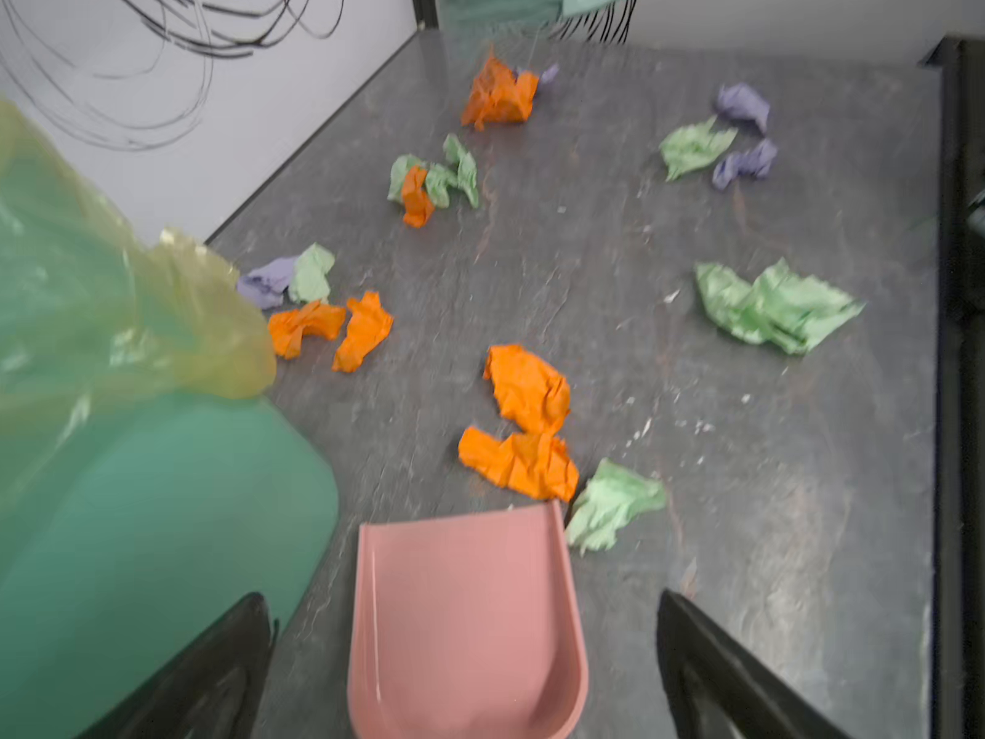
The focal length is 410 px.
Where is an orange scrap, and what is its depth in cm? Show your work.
Pixel: (368, 329)
Opposite edges: (357, 368), (375, 292)
Size in pixels = √((375 - 357)² + (368 - 292)²) = 78 px
Actual size ≈ 7.3 cm
Depth = focal length × actual size / size in pixels = 410 × 7.3 / 78 = 38.4 cm
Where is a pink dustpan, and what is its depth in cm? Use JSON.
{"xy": [466, 642], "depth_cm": 26.6}
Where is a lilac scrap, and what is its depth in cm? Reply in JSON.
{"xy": [742, 162], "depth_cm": 42.3}
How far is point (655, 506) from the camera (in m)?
0.272
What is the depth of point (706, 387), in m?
0.326
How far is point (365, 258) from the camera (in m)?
0.456
